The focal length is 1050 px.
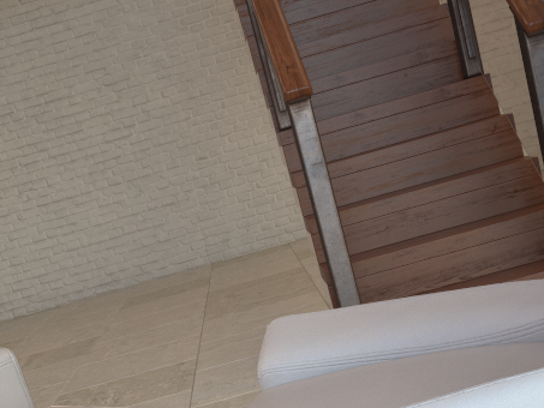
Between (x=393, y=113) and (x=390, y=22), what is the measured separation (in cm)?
67

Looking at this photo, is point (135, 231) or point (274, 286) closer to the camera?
point (274, 286)

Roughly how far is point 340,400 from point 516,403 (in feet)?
1.66

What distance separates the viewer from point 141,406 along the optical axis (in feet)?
14.0

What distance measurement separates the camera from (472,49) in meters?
4.97

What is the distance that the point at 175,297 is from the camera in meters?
7.70

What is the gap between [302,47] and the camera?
17.8ft

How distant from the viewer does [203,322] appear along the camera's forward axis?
242 inches

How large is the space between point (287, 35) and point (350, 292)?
100 cm

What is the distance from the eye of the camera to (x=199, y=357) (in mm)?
5029

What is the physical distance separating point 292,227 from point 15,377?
649cm

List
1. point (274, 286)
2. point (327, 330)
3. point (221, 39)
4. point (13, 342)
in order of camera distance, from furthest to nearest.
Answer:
point (221, 39) → point (13, 342) → point (274, 286) → point (327, 330)

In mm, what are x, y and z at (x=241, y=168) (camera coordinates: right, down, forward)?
(-265, -295, 9422)

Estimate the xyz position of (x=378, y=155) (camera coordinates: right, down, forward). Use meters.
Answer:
(0.47, -0.20, 4.70)

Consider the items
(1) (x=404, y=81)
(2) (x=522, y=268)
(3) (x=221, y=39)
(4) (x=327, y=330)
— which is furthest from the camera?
(3) (x=221, y=39)

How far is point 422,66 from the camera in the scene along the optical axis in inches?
204

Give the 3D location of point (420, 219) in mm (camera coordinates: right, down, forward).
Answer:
(624, 67, 4468)

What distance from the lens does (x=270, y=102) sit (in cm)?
517

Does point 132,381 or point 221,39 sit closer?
point 132,381

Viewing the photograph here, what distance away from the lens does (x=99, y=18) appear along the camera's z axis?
367 inches

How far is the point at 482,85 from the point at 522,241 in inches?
38.8

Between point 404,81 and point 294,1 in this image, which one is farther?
point 294,1

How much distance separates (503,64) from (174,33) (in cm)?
523
